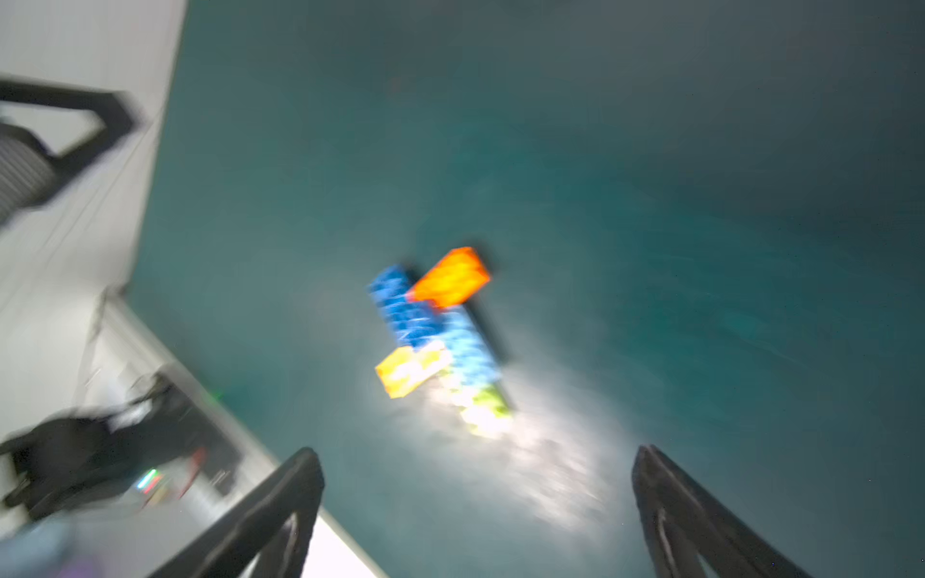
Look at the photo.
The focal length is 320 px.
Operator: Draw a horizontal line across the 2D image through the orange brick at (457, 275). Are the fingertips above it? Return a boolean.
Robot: false
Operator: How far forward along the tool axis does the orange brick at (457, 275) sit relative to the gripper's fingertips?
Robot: 19.0 cm
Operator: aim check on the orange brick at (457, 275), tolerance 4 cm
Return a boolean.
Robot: true
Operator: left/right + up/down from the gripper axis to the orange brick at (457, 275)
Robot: 0.7 cm left, 2.8 cm down
